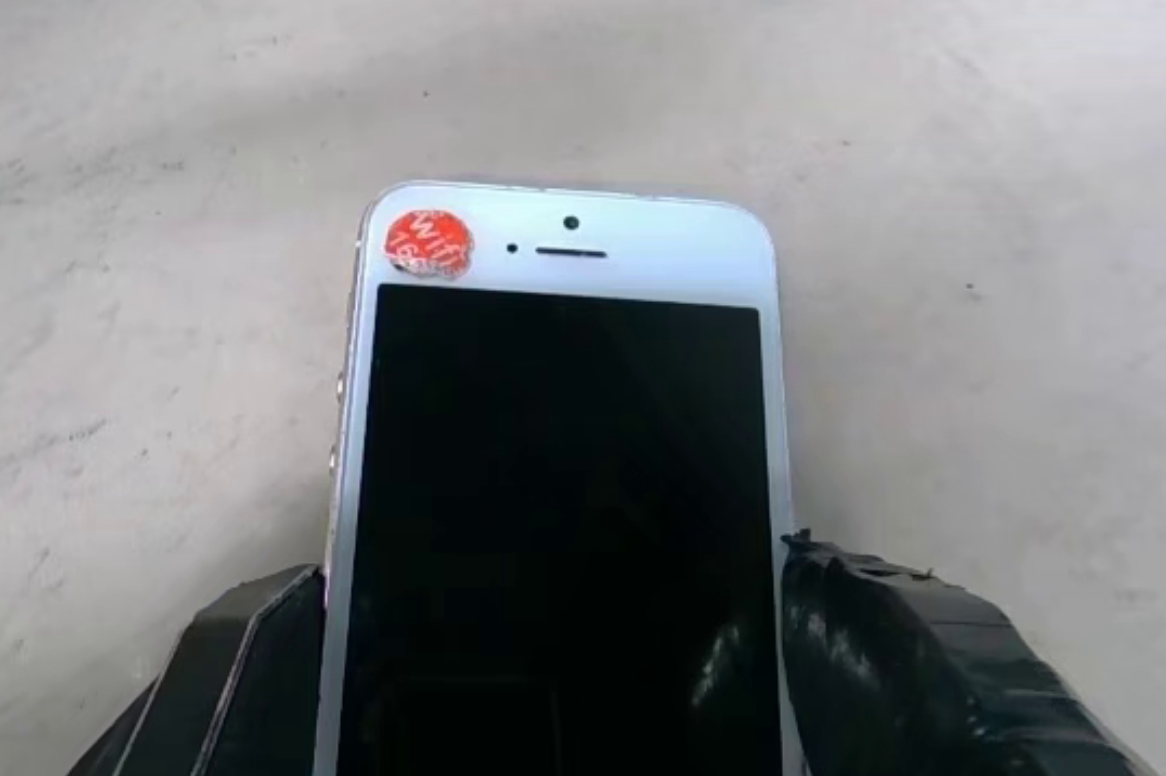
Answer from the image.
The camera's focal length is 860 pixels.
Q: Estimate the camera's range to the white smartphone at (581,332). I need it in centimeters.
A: 11.1
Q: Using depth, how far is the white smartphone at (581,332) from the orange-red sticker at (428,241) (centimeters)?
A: 2.3
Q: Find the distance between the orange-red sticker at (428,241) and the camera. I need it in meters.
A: 0.112
